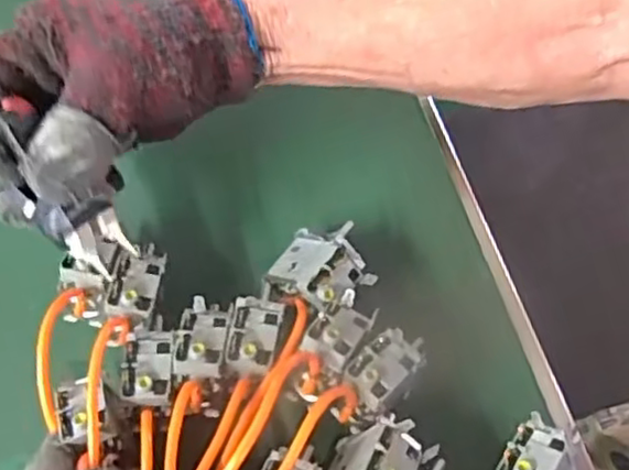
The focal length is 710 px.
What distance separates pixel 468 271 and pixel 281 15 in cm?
17.5

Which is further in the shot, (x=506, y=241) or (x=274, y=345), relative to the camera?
(x=506, y=241)

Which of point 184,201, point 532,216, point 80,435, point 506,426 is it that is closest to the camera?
point 80,435

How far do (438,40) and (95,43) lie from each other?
0.168 metres

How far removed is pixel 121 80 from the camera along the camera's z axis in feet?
1.039

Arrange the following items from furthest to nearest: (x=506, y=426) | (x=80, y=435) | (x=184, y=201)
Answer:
(x=184, y=201) > (x=506, y=426) > (x=80, y=435)

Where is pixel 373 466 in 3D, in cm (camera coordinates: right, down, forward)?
(2.6, 9.9, 30.4)

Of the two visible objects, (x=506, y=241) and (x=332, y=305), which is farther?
(x=506, y=241)

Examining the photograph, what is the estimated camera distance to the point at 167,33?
328 millimetres

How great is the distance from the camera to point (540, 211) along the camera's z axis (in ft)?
3.922

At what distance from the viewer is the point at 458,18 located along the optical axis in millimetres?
356

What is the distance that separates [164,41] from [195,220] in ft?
0.418

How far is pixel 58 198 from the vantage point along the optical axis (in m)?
0.319

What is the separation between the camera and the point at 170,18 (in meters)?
0.332

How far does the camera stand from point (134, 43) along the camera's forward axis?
0.323 metres

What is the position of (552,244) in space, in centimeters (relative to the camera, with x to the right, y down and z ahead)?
(40.3, 1.7, 119.5)

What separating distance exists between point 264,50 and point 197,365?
16.1 cm

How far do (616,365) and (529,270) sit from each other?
0.673 ft

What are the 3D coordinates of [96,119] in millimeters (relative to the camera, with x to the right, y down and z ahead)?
(-96, -51, 314)

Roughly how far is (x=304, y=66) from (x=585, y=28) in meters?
0.144

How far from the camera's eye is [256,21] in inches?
13.96

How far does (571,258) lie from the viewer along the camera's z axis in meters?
1.190

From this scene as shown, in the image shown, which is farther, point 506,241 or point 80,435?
point 506,241
